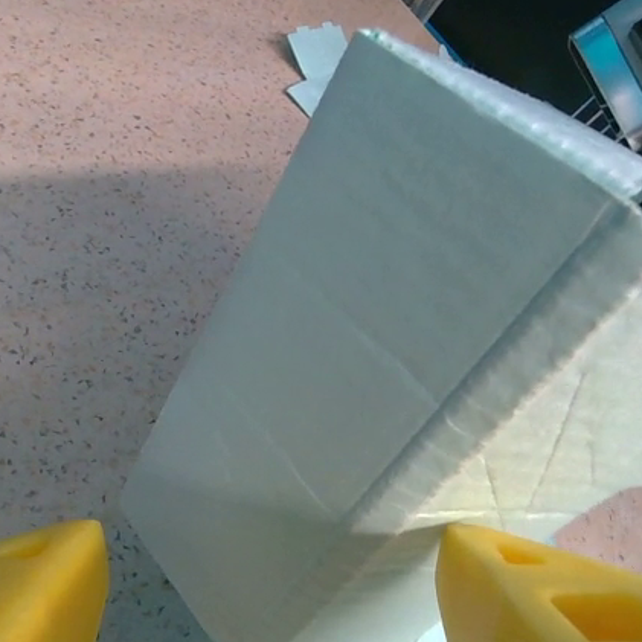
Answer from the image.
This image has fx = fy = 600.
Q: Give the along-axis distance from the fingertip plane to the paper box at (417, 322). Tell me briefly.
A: The axial distance from the jaws to the paper box at (417, 322) is 5 mm.
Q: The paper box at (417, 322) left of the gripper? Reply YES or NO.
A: NO
